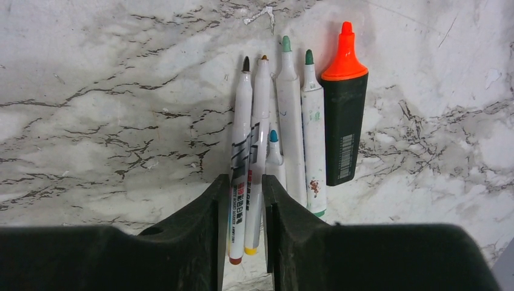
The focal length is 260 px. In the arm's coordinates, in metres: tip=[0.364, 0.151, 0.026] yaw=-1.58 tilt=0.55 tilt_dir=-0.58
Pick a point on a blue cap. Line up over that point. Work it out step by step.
Blue cap: at (273, 137)
Spot straight below the gripper: (246, 178)
Offset right in the picture: about 0.017 m
Offset up in the picture: about 0.022 m
Picture right, in the arm's axes = (cos(yaw), sin(yaw)) = (cos(-1.58), sin(-1.58)) = (-0.009, -1.000)
Picture up, in the arm's axes = (-sin(yaw), cos(yaw)) = (1.000, -0.009)
Move = offset right * picture right + offset up * picture up = 0.017 * (-0.009, -1.000) + 0.022 * (1.000, -0.009) = (0.022, -0.017) m
Goal = tip + move = (0.364, 0.151) + (0.022, -0.017) = (0.386, 0.134) m
Distance to move = sqrt(0.022^2 + (-0.017)^2) = 0.028 m
Already lined up (within 0.02 m)? 0.028 >= 0.02, so no
